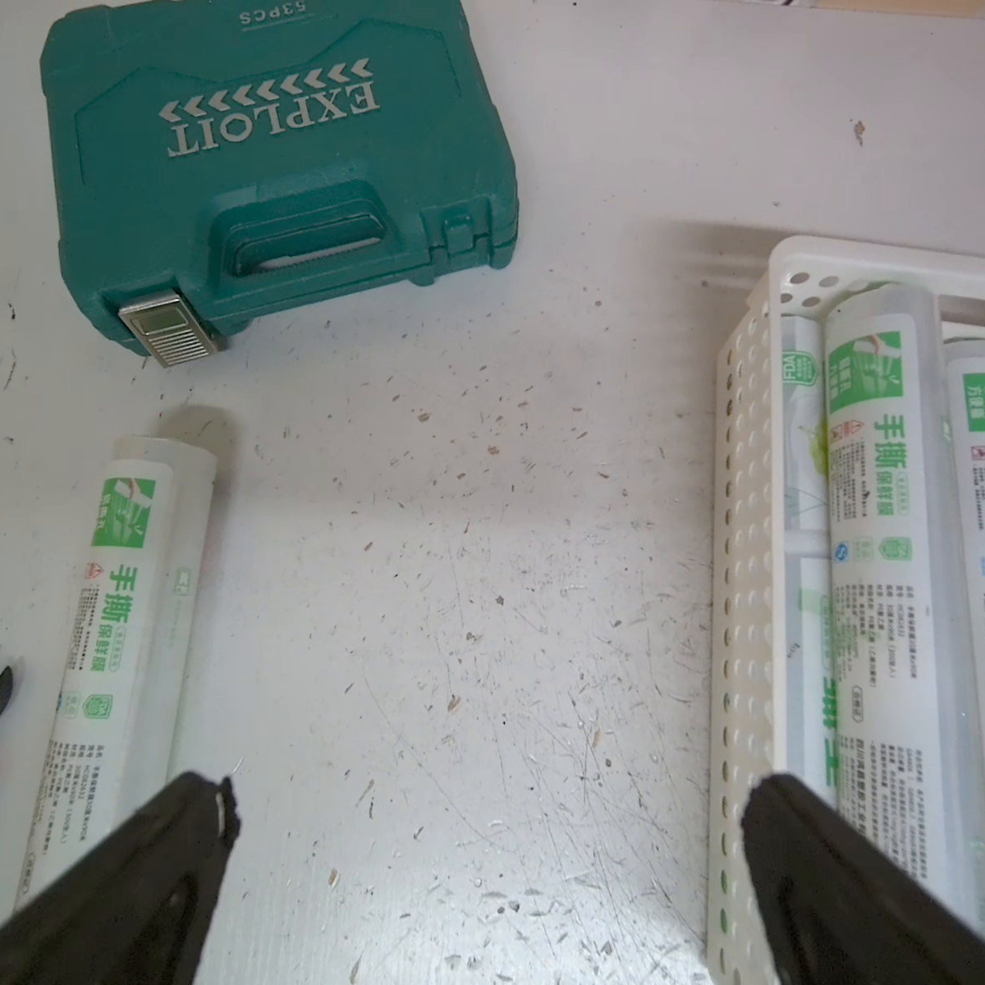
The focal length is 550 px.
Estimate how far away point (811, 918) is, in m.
0.080
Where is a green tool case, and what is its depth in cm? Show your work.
Position in the image: (285, 155)
Edges: (56, 192), (508, 147)
Size in pixels = sqrt((508 - 56)^2 + (192 - 147)^2) = 454 px
True size: about 24.0 cm
Distance = focal length * true size / size in pixels = 550 * 24.0 / 454 = 29.1 cm
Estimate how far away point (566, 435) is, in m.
0.323
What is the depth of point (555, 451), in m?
0.321
